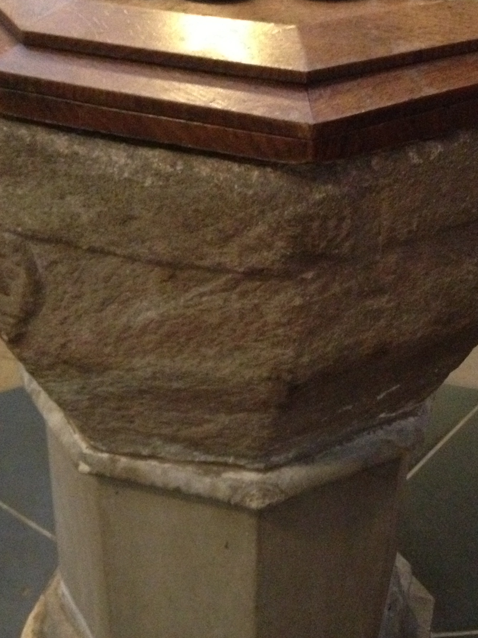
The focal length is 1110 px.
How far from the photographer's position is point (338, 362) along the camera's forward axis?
1129 millimetres

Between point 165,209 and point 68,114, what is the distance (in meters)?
0.12

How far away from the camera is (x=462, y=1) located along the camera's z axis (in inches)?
44.9

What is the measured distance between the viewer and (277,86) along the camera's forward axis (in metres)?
1.00

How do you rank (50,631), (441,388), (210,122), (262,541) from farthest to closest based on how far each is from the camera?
(441,388), (50,631), (262,541), (210,122)

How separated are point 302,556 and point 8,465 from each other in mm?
938

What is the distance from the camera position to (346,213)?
3.30 ft

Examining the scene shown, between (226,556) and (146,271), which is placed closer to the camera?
(146,271)

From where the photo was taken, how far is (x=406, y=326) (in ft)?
3.77

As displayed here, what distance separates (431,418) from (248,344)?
4.28 feet

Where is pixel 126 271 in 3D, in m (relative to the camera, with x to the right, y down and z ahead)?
(-0.11, -0.04, 1.07)

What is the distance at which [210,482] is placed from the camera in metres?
1.26

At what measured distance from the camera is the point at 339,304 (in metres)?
1.08

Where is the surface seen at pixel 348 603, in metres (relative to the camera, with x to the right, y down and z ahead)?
(0.15, 0.39, 1.49)

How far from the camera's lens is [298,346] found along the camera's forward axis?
1.08 meters

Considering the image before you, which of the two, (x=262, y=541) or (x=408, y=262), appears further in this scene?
(x=262, y=541)

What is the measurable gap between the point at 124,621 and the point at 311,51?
0.82 metres

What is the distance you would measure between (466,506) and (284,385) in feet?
3.52

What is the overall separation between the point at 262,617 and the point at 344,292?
520 mm

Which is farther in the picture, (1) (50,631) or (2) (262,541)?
(1) (50,631)

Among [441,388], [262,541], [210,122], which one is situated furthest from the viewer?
[441,388]

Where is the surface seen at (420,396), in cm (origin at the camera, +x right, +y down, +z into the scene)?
(22, 9, 133)

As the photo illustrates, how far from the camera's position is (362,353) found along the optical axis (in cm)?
114
